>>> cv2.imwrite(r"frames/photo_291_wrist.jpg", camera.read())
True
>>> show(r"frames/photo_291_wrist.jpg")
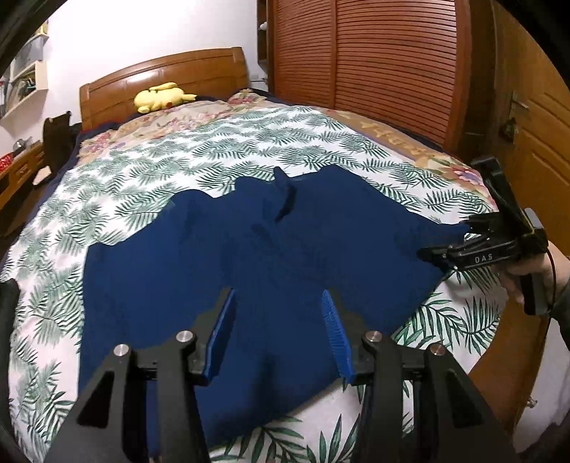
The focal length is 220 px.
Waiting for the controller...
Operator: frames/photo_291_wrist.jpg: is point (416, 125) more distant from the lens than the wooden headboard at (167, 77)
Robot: no
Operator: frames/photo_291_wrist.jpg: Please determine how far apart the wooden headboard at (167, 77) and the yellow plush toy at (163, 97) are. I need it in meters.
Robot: 0.275
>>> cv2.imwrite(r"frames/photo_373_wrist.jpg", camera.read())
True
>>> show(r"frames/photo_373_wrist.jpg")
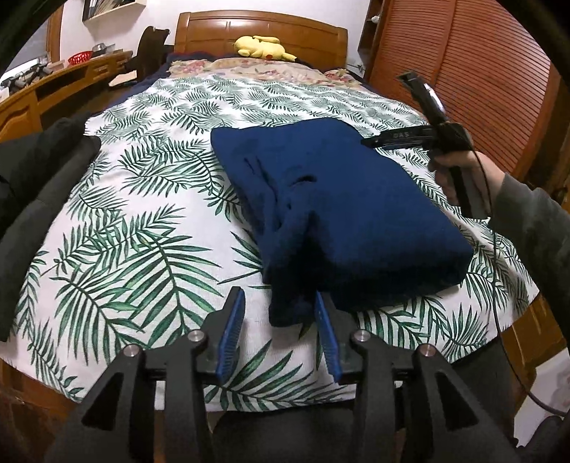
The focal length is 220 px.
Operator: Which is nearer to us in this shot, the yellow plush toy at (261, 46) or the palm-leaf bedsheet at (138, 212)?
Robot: palm-leaf bedsheet
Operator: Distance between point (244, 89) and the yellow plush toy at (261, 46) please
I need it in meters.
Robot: 1.067
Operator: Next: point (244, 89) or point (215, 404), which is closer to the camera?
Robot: point (215, 404)
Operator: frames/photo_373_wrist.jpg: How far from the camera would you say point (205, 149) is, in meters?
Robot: 0.324
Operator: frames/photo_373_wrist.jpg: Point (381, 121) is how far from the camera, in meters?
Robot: 0.663
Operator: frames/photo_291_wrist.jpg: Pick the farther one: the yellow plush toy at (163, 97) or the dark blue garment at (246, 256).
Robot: yellow plush toy
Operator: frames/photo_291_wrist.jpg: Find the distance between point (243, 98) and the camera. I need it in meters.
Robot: 1.446
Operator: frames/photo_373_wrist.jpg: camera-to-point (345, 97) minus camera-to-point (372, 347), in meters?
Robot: 0.747
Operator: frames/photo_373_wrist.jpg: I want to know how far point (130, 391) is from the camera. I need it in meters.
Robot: 0.043
